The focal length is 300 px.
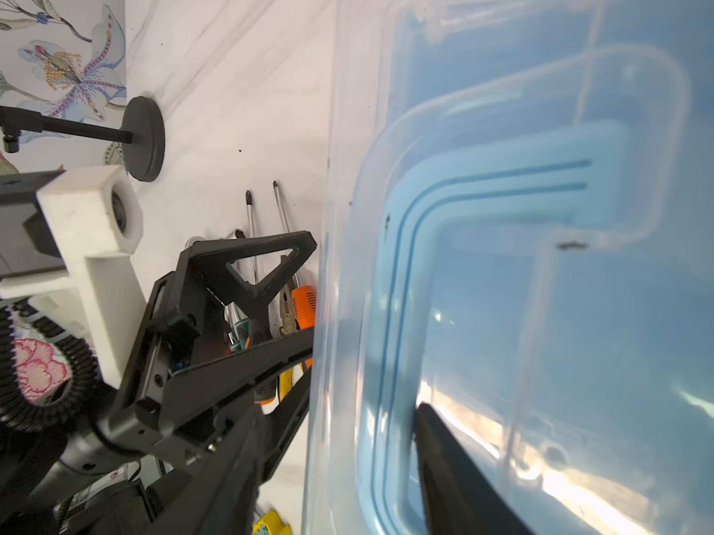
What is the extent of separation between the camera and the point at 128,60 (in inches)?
16.88

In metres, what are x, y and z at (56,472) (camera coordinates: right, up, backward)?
(-0.151, -0.096, -0.145)

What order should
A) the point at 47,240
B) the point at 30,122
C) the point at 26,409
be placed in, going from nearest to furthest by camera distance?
the point at 47,240, the point at 26,409, the point at 30,122

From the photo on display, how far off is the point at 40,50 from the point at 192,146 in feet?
0.988

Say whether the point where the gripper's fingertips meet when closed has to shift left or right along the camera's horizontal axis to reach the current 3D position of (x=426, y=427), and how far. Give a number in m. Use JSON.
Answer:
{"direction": "right", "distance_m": 0.026}

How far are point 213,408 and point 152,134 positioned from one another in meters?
0.413

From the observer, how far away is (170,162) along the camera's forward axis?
1.283 feet

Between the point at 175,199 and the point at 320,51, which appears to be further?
the point at 175,199

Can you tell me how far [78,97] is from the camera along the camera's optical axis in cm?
43.9

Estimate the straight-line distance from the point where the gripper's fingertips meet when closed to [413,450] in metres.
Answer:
0.035

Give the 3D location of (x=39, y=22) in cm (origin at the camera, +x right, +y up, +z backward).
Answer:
(-46.0, 33.2, -38.4)

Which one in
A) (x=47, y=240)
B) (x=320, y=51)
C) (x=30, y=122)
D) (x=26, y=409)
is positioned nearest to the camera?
(x=47, y=240)

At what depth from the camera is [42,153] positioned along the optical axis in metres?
0.422

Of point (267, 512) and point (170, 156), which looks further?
point (170, 156)

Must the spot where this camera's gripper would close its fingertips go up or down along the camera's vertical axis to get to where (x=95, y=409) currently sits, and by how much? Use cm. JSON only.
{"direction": "down", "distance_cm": 2.1}

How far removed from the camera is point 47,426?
0.136 meters

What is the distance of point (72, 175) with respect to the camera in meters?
0.108

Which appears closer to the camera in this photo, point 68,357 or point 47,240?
point 47,240

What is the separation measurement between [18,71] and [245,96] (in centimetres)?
39.0

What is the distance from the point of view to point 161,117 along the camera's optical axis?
390mm

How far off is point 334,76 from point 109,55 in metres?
0.493

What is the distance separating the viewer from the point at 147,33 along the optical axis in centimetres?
39.0

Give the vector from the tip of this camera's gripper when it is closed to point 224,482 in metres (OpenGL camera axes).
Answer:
(-0.021, 0.003, 0.031)

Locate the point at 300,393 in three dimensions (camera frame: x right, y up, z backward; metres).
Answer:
(-0.028, -0.057, -0.146)

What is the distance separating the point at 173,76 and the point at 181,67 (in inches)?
0.84

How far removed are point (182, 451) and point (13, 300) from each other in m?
0.090

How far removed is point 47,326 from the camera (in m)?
0.124
